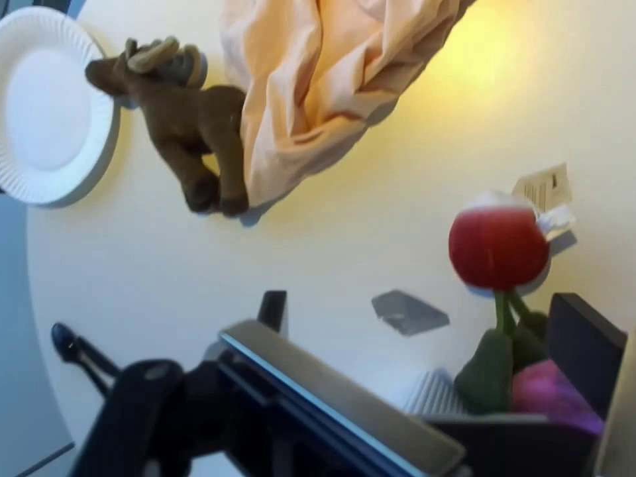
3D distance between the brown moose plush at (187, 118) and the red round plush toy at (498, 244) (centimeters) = 31.1
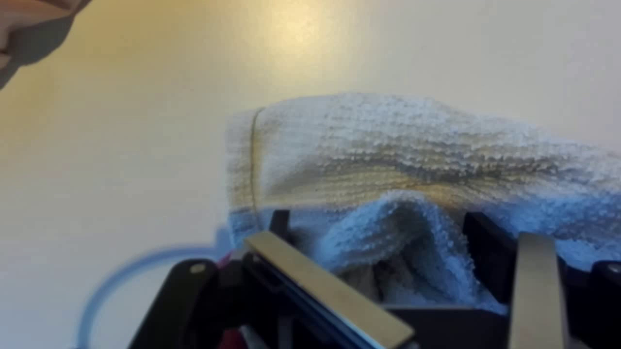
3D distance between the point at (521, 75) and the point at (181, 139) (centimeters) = 17.2
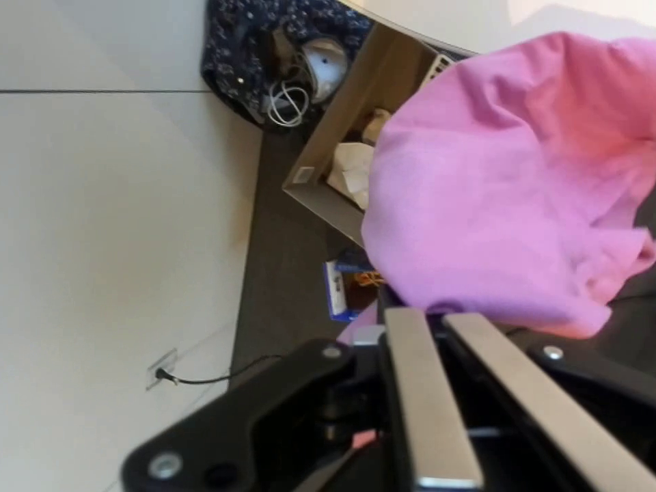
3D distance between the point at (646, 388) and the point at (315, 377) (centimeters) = 6.3
